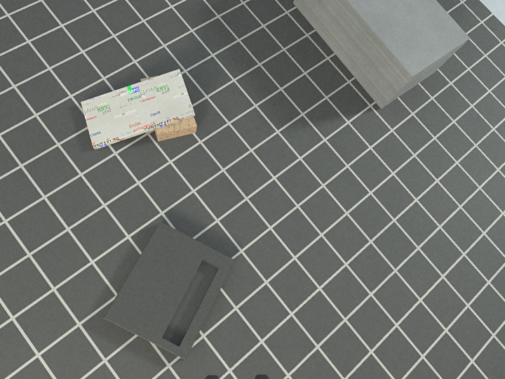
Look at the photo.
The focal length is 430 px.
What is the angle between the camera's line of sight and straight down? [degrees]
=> 21
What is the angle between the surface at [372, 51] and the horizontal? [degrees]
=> 90
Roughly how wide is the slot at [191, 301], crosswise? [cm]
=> 1.6
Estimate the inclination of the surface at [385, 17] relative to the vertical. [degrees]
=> 90
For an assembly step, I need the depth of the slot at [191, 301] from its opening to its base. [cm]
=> 0.7
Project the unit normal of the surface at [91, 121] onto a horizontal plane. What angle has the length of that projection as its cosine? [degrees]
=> 76
